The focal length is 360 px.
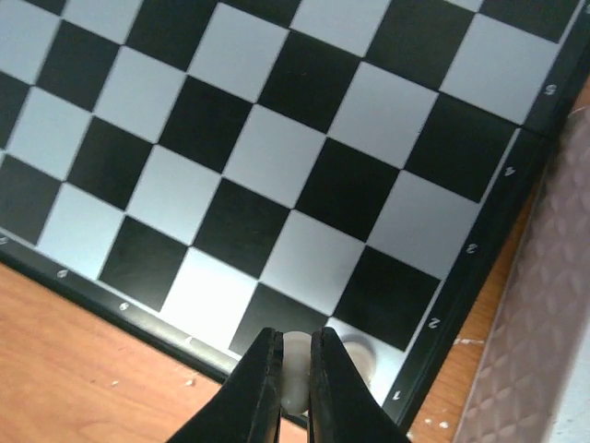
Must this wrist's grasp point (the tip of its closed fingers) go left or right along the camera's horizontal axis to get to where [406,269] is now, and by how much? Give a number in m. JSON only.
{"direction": "right", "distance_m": 0.041}

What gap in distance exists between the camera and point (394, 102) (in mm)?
138

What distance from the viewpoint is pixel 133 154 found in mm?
150

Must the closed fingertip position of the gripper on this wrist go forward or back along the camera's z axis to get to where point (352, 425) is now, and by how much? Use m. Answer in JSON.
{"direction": "back", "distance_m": 0.044}

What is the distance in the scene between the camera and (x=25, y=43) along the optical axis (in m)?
0.156

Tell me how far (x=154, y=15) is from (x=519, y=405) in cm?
19.8

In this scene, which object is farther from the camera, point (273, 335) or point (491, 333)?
point (491, 333)

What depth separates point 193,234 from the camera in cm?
14.7

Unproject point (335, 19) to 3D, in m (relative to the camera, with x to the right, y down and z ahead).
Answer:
(0.016, -0.078, 0.140)

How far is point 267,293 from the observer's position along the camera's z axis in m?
0.144

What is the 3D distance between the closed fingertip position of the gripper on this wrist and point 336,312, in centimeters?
4.8

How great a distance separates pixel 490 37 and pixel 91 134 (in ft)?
0.538

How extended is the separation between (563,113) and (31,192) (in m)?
0.217

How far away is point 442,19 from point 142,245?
14.8 centimetres

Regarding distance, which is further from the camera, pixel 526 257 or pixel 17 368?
pixel 17 368

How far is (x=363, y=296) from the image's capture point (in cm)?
14.0

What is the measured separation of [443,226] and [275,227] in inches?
2.54

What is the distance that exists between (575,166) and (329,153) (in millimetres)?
87

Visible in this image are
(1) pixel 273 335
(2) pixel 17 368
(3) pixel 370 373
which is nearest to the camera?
(1) pixel 273 335

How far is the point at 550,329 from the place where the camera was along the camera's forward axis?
0.365ft

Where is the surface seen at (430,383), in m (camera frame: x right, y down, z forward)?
(0.052, 0.063, 0.138)

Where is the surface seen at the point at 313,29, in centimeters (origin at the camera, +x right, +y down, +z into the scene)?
(0.8, -7.4, 14.1)

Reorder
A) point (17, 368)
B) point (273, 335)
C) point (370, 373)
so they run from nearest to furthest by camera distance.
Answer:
point (273, 335) → point (370, 373) → point (17, 368)

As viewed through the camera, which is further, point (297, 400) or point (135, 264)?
point (135, 264)

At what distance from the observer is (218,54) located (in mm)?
145

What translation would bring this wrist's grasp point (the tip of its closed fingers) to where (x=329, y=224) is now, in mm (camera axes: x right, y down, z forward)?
(12, -31, 45)

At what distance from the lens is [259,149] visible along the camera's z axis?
14.4 centimetres
